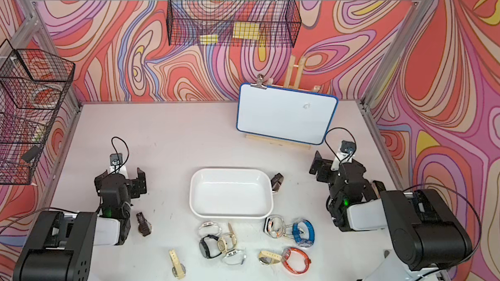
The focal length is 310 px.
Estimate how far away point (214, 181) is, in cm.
99.0
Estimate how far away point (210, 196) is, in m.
0.971
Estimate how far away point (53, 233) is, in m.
0.524
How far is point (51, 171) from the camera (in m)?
1.086
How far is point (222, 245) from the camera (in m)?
0.834
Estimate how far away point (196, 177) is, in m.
0.940
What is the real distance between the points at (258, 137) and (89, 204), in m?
0.599
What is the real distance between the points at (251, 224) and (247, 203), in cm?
7.4
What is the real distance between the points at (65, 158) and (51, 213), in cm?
60.0
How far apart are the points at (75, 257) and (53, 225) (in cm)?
9.6
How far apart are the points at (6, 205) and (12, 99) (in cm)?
29.9
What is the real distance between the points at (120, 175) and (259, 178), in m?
0.411
